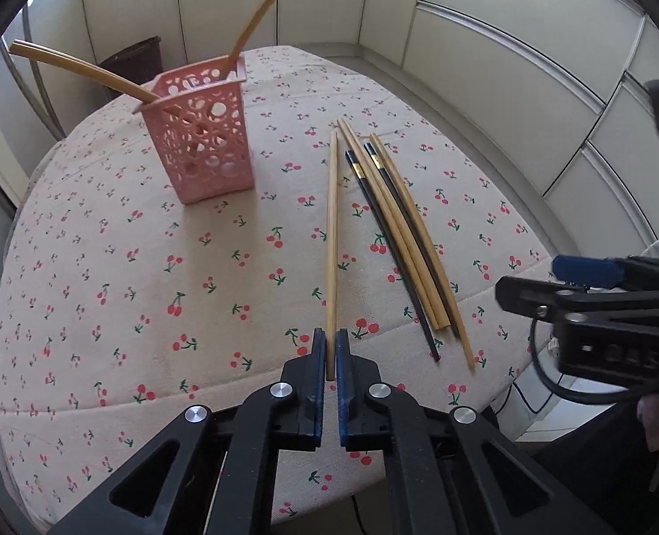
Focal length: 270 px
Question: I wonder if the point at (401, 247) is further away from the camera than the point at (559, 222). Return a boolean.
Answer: false

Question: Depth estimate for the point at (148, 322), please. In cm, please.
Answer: 16

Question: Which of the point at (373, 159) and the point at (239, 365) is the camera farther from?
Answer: point at (373, 159)

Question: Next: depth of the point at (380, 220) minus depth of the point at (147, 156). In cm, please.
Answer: -4

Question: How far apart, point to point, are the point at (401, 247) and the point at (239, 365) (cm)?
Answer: 14

